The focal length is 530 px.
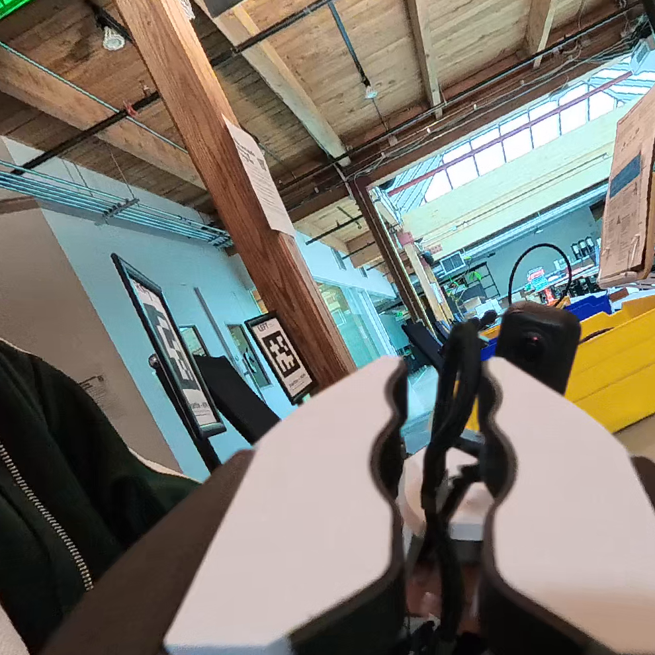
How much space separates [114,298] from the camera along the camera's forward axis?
471.4 cm

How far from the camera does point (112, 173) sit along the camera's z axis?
5413 millimetres

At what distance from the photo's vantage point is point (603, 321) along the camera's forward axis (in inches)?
26.83

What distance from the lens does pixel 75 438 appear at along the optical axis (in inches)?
17.97

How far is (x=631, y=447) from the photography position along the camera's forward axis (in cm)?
44.0

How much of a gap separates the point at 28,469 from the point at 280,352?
1.488 m

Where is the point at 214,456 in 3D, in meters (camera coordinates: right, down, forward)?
(-0.188, 0.236, 0.986)

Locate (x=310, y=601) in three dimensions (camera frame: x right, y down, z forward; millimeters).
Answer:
(-2, 36, 67)

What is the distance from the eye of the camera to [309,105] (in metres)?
5.203

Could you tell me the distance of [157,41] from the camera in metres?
2.203

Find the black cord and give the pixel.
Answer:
(442, 442)

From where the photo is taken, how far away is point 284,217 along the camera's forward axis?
89.08 inches
